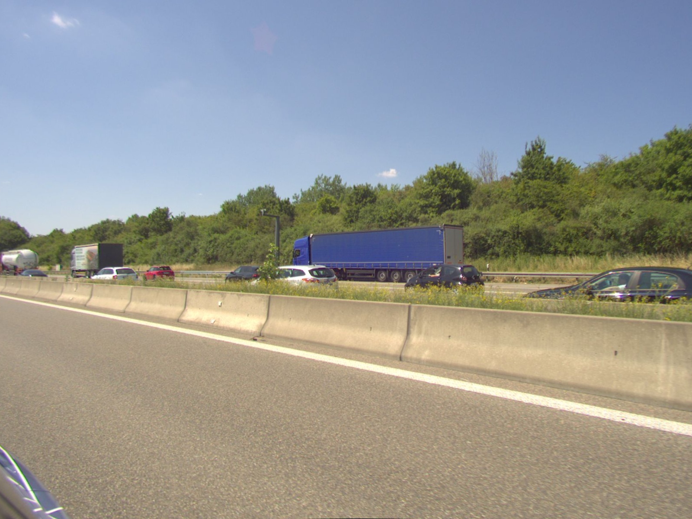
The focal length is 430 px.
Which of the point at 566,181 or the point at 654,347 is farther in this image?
the point at 566,181

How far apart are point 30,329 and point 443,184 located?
4126 centimetres

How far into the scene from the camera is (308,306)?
8.05 meters

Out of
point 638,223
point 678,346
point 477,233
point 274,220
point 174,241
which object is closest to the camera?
point 678,346

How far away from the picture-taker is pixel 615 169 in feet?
126

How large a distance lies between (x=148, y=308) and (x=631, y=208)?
1363 inches

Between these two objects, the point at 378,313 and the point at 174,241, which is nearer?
the point at 378,313

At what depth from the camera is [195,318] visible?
10572 mm

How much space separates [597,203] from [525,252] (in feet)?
23.6

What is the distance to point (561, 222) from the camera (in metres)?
34.6

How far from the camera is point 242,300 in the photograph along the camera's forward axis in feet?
31.2

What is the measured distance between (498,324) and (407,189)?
5809 centimetres

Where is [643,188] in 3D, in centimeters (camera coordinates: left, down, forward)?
(-2535, -585, 3579)

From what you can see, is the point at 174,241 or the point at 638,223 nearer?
the point at 638,223

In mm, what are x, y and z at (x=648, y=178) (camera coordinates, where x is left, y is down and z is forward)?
(-24535, -6376, 34032)

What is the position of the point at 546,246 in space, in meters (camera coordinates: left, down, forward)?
(-16.58, -1.06, 35.14)

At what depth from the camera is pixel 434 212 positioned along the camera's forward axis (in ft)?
151

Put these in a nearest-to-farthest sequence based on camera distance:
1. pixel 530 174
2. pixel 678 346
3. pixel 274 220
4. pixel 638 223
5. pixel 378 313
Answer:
pixel 678 346
pixel 378 313
pixel 638 223
pixel 530 174
pixel 274 220

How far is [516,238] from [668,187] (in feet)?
38.2

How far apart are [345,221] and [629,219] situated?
109 ft

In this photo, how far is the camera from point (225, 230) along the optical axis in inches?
2917

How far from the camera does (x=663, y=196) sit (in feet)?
107

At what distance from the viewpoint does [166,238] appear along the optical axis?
79079 millimetres
